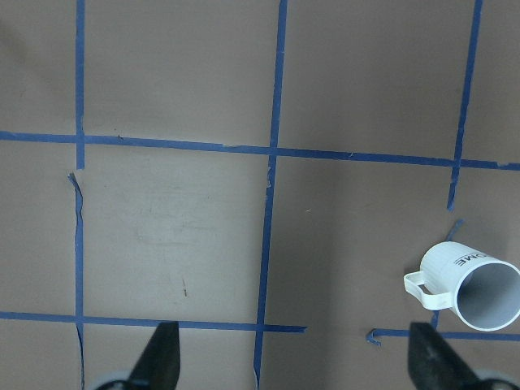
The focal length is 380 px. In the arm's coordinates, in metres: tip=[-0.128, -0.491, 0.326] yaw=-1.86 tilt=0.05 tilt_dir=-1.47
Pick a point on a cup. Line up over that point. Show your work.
Cup: pixel (491, 280)
Spot straight below the gripper: (261, 216)
Error right in the image ≈ 0.278 m
Error up in the image ≈ -0.078 m
Image right, in the arm's axes = (cos(yaw), sin(yaw)) = (cos(-1.86), sin(-1.86)) = (-0.285, -0.958)
Image up, in the arm's axes = (-sin(yaw), cos(yaw)) = (0.958, -0.285)
Move = error right * image right + error up * image up = 0.278 * (-0.285, -0.958) + (-0.078) * (0.958, -0.285) = (-0.154, -0.244) m
Target = tip + move = (-0.128, -0.491) + (-0.154, -0.244) = (-0.282, -0.735) m
Distance to move = sqrt((-0.154)^2 + (-0.244)^2) = 0.289 m
Lined up before the move (within 0.02 m)? 0.289 >= 0.02, so no
